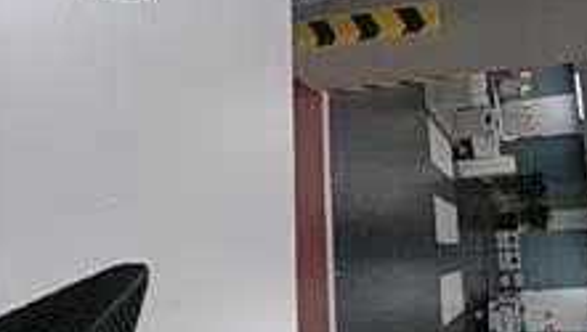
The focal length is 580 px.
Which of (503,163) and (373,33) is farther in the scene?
(503,163)

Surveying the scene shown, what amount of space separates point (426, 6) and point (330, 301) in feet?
5.575

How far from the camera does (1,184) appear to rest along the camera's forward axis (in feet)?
1.100

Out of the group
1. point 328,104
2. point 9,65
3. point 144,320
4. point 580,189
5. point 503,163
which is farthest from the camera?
point 580,189

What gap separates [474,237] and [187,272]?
32.561 ft

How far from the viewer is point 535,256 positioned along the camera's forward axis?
38.597 ft

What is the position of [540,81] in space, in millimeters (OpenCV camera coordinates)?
(5510, -1887, 12188)

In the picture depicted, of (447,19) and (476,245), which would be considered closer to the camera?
(447,19)

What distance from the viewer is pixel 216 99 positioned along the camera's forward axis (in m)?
0.551

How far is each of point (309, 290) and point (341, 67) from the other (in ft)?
3.646

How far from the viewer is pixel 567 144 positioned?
11.731 meters

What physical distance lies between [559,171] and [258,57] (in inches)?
491.94

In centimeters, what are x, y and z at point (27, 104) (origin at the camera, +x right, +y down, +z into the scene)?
(-15.2, -3.6, 35.4)

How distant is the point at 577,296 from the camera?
1138.1 centimetres

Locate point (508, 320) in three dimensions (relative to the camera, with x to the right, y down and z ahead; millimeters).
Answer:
(3381, 2422, 8842)

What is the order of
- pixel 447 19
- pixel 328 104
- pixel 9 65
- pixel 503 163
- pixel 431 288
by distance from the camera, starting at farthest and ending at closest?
pixel 503 163
pixel 431 288
pixel 328 104
pixel 447 19
pixel 9 65

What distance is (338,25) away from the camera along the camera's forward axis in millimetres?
2354

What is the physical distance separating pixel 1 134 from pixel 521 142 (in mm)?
12839

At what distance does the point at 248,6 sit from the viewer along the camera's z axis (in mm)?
625

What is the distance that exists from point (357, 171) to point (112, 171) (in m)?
3.461

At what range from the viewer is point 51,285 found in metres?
0.363

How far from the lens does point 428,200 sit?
6243 mm

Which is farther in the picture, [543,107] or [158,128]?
[543,107]
